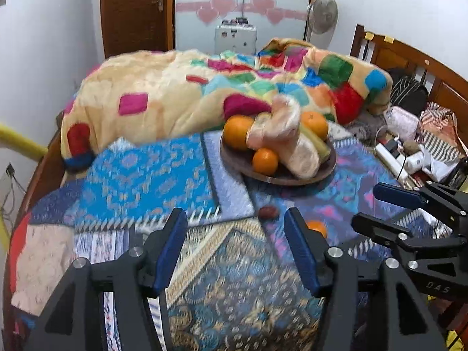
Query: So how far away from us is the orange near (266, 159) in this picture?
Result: 26.2 cm.
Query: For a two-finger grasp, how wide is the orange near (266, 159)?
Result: 3.4 cm.
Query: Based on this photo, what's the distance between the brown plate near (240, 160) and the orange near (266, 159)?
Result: 5.4 cm.
